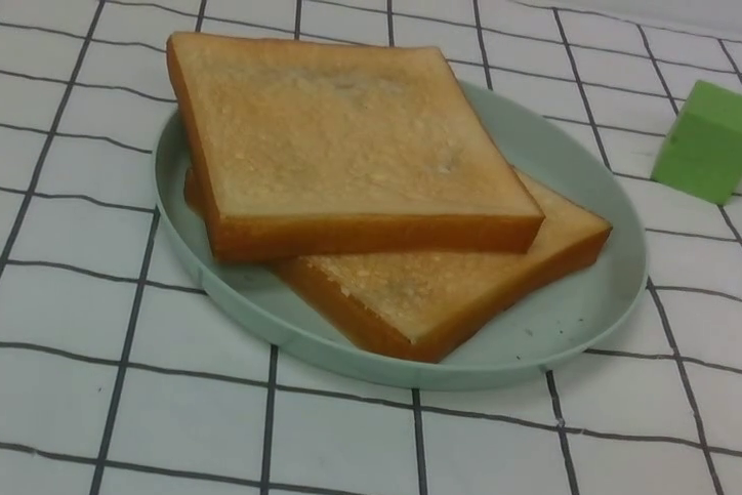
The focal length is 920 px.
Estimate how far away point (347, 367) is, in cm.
29.9
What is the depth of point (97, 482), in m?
0.262
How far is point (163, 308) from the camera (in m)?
0.314
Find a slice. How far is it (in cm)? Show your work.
Location: (352, 165)
Opposite edges: (190, 147), (490, 138)
Span in pixels = sqrt((490 - 190)^2 + (147 - 138)^2) = 300 px
Actual span ≈ 11.5 cm
Distance = focal length * actual span / span in pixels = 920 * 11.5 / 300 = 35.3 cm
